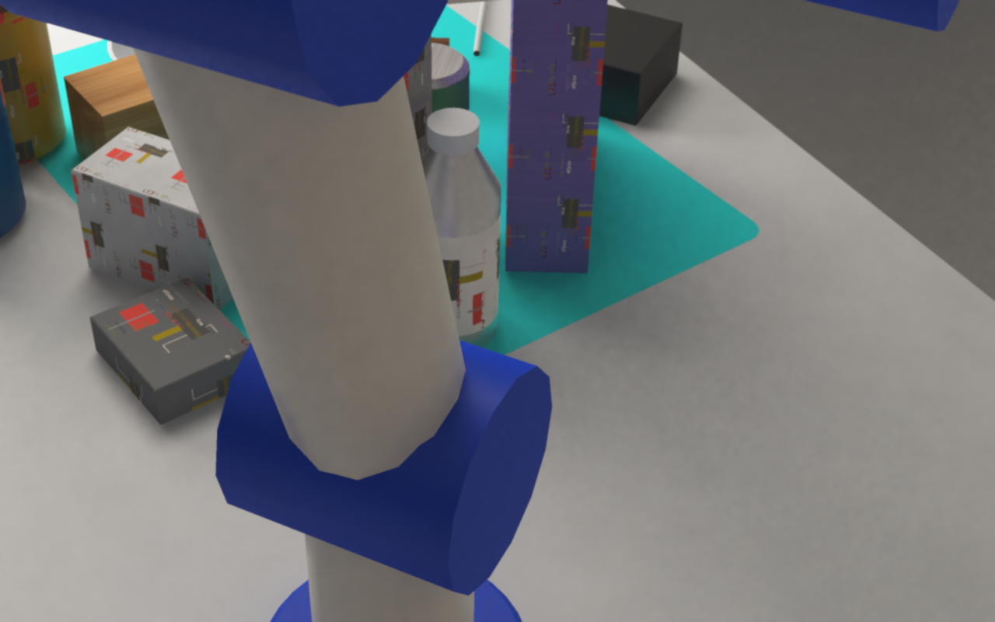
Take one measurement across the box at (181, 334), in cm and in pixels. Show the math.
Real span ≈ 7.2 cm
Edges: (125, 384), (215, 306)
Span in pixels = sqrt((215 - 125)^2 + (384 - 306)^2) = 119 px
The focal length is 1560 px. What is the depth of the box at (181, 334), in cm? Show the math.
Distance from the camera = focal length * real span / span in pixels = 1560 * 7.2 / 119 = 94.4 cm
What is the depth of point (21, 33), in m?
1.056
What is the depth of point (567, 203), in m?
0.998
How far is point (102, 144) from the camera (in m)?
1.075
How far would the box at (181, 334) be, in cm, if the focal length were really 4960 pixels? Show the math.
Distance from the camera = focal length * real span / span in pixels = 4960 * 7.2 / 119 = 300.1 cm
